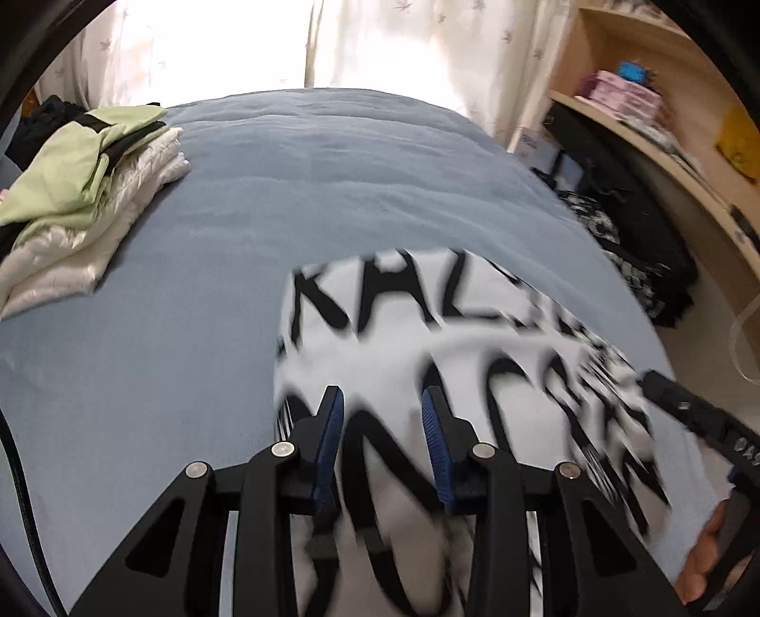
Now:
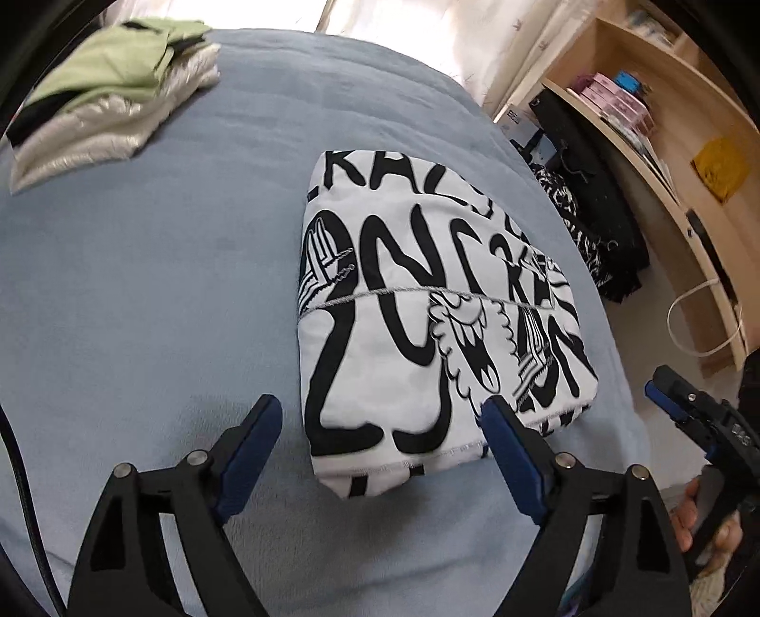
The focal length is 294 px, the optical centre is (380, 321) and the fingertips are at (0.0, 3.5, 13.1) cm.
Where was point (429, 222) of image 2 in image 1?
[449, 382]
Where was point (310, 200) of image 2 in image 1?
[278, 364]
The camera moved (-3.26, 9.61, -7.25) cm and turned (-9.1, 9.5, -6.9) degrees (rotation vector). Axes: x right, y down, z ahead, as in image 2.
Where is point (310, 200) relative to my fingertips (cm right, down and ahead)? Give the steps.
In image 1: (278, 364)
Lens distortion: too large to triangulate
Depth by eye ≈ 24.7 cm
Right of the camera ≈ -6.3 cm
Down from the camera ≈ -11.0 cm
Offset = (right, down, depth) − fingertips = (-6.3, -11.0, 24.7) − (0.0, 3.5, 13.1) = (-6.3, -14.5, 11.6) cm
Between the fingers? no
